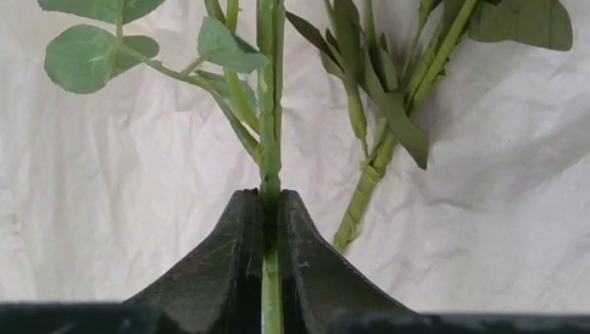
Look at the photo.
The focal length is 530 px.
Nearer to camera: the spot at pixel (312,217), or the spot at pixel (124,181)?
The spot at pixel (312,217).
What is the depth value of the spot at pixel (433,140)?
21.7 cm.
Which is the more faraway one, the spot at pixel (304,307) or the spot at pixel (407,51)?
The spot at pixel (407,51).
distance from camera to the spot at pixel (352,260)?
24.3 cm.
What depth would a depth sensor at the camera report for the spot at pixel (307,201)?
25.0 cm.
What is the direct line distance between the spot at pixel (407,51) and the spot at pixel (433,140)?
3.8 cm.
